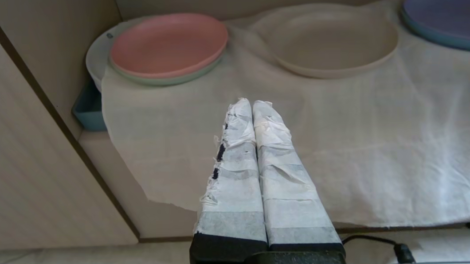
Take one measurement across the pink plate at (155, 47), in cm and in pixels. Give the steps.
True size ≈ 19.5 cm
Edges: (110, 54), (227, 38)
Size in pixels = √((227 - 110)² + (54 - 38)²) = 118 px
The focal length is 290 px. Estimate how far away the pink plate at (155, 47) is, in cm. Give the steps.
Distance = focal length · true size / size in pixels = 290 · 19.5 / 118 = 47.9 cm
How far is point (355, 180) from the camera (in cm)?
45.1
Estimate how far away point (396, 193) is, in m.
0.460
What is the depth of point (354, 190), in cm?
45.9
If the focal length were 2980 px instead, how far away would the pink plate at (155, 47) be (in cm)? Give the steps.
Distance = focal length · true size / size in pixels = 2980 · 19.5 / 118 = 492.5 cm
